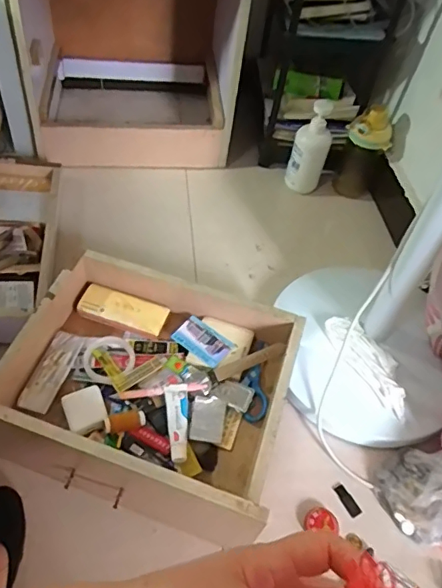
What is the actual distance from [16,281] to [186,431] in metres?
0.389

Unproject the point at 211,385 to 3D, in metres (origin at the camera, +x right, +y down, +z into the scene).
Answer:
(-0.015, 0.134, 0.749)

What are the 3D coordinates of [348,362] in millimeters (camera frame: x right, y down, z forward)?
(191, 102, 779)

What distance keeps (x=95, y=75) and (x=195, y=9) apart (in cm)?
31.6

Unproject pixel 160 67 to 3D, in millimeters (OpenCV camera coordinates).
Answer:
(-154, -576, 1270)

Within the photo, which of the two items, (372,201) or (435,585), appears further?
(372,201)

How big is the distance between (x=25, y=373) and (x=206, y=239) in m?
0.455

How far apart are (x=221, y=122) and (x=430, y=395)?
0.686 m

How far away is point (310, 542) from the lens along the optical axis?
0.287m

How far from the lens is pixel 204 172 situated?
1.146 m

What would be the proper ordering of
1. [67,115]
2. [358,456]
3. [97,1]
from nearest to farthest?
1. [358,456]
2. [97,1]
3. [67,115]

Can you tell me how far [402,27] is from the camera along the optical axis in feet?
3.174

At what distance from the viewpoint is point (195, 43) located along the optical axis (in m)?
1.214

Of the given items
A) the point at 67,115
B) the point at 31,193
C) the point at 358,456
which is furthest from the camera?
the point at 67,115

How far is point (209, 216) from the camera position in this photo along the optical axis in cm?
105.8

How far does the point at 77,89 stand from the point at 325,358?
95.0 cm

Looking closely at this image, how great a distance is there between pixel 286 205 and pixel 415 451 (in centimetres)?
58.4

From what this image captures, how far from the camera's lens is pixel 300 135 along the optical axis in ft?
3.425

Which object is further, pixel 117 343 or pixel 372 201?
pixel 372 201

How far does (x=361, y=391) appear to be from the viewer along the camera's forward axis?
770mm

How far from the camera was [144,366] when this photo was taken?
745 mm

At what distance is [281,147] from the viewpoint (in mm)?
1145

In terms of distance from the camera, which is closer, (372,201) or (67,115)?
(372,201)
